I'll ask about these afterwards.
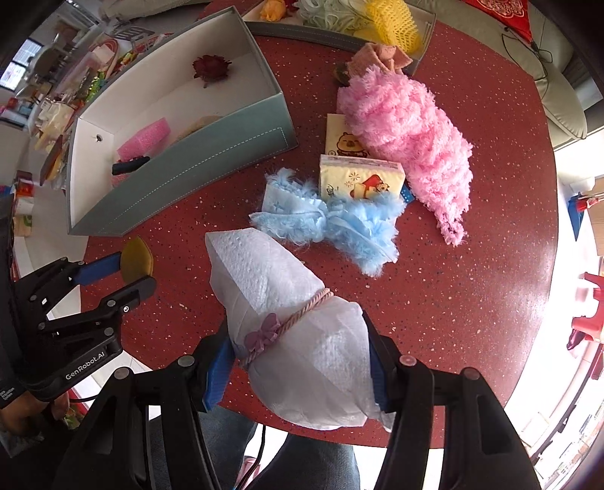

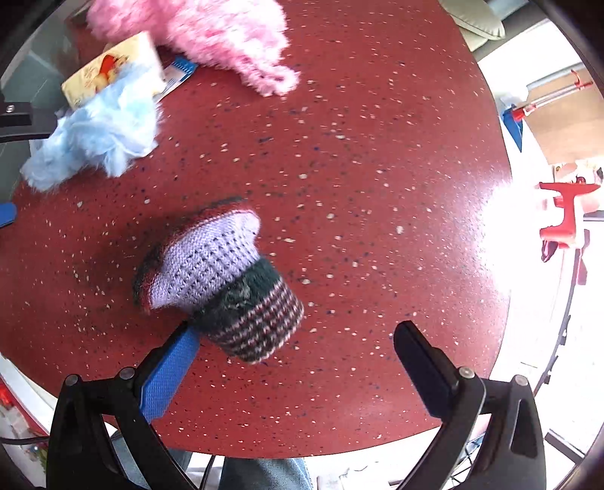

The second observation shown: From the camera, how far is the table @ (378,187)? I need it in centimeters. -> The camera sees the table @ (378,187) at a depth of 13.8 cm.
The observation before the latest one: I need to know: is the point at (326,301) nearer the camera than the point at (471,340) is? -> yes
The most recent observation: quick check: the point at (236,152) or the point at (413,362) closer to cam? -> Of the point at (236,152) and the point at (413,362), the camera is closer to the point at (413,362).
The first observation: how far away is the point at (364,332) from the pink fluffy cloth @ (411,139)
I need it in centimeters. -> distance from the pink fluffy cloth @ (411,139) to the point at (364,332) is roughly 17.0 cm
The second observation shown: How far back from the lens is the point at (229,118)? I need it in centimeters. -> Looking through the camera, the point at (229,118) is about 12.5 cm away.
